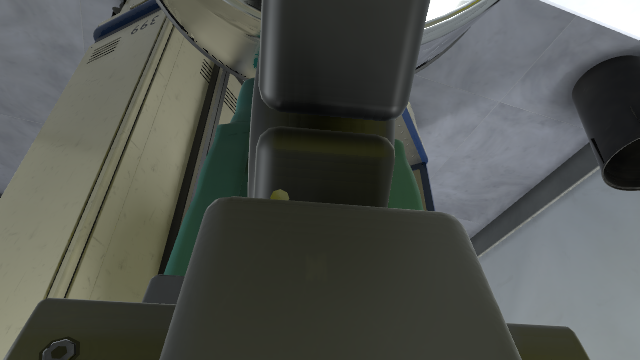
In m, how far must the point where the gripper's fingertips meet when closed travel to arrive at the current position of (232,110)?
0.83

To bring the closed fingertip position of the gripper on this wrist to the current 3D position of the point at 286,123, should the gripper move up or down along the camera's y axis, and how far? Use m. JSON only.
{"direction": "down", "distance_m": 0.019}

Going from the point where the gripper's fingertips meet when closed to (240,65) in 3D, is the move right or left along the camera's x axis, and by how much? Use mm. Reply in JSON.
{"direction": "left", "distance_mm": 23}

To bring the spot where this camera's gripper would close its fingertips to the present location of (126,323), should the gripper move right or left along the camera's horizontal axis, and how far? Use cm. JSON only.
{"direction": "left", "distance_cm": 2.3}

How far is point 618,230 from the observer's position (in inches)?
51.36

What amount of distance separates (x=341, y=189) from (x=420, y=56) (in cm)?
6.3

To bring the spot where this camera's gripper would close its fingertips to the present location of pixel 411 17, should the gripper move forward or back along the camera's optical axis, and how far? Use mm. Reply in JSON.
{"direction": "back", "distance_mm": 106}

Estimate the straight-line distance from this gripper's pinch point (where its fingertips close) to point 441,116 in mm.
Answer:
1292

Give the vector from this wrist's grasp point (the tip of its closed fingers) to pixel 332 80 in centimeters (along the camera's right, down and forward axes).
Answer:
(0.6, 1.5, -10.2)

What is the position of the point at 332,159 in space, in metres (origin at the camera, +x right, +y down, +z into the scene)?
(0.002, -0.003, 0.071)

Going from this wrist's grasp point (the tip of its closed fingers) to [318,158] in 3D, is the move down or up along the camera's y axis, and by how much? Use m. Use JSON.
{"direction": "down", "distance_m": 0.026}

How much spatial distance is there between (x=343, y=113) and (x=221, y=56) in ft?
0.33

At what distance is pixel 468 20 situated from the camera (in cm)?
9.0

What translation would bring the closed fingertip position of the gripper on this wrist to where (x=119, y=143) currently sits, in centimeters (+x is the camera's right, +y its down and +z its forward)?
(-29.3, -2.5, 47.5)

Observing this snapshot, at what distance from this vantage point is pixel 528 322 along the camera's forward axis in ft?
5.10

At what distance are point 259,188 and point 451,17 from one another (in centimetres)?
4.9

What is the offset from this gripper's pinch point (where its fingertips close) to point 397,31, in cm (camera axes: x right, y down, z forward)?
(1.5, 0.9, -10.5)

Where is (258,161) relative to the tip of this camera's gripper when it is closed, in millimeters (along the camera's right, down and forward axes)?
(-6, 26, -94)

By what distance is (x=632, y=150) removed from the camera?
1247 millimetres

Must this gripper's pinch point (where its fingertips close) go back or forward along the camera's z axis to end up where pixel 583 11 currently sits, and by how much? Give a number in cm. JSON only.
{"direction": "forward", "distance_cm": 11.9}
